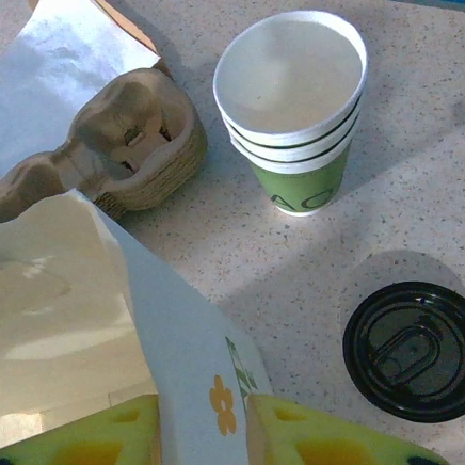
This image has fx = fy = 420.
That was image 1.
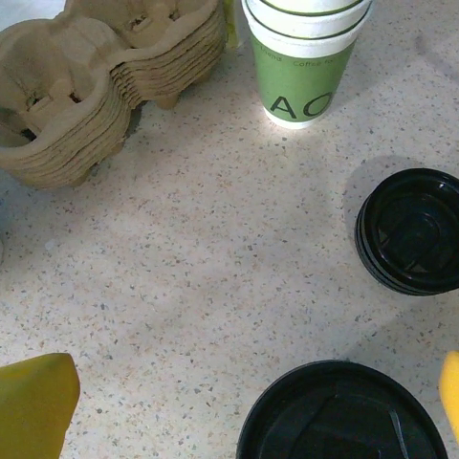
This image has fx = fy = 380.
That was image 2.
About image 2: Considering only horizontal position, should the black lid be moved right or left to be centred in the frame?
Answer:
left
